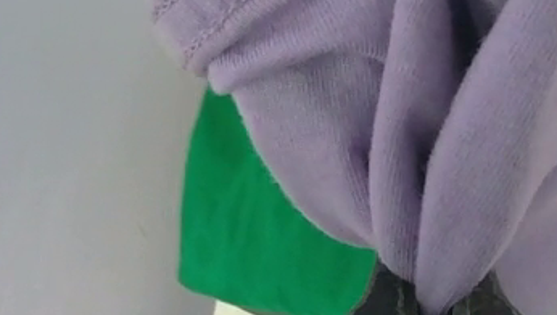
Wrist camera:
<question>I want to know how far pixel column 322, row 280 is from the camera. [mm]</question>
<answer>343 mm</answer>
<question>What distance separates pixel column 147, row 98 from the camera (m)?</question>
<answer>0.566 m</answer>
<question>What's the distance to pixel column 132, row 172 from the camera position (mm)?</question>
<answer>566 mm</answer>
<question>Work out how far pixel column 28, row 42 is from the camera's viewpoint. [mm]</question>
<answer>509 mm</answer>
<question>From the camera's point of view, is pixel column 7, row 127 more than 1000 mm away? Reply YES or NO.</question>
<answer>NO</answer>
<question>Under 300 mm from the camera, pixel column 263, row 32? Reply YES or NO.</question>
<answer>YES</answer>
